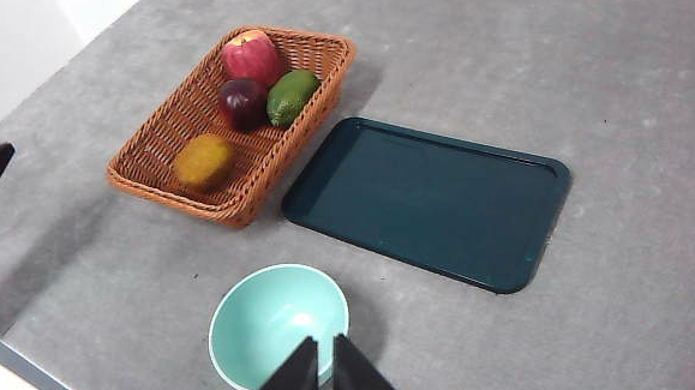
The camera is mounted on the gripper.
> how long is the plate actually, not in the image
0.270m.
